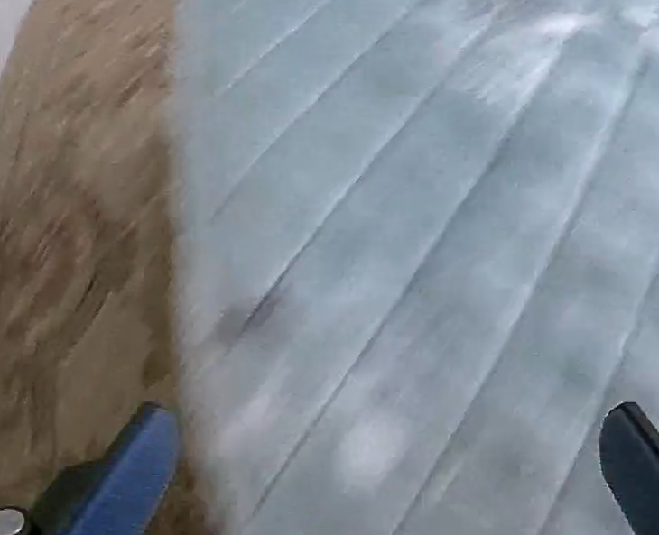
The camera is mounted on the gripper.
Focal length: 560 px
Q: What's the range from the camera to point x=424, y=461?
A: 6.1 inches
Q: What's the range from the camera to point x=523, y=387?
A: 6.4 inches
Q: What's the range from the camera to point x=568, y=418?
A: 6.1 inches
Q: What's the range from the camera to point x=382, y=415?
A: 6.4 inches
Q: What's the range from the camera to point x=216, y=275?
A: 7.5 inches
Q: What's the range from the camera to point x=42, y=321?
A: 27.5 inches
